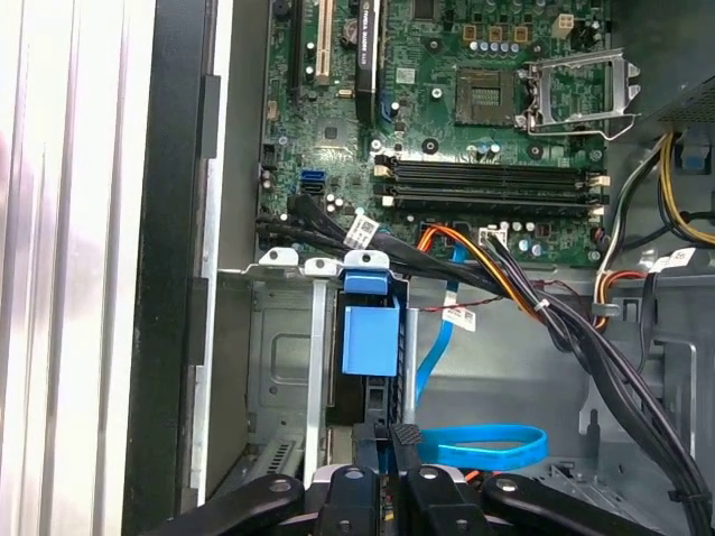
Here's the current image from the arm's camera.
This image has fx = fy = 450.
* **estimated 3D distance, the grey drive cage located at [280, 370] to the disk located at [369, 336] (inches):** 6.7
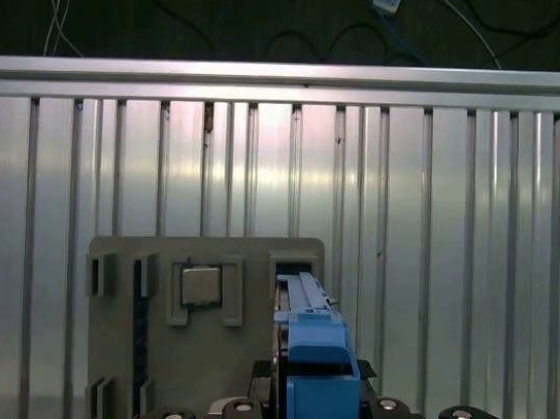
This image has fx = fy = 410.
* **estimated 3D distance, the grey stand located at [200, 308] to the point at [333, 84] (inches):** 9.3
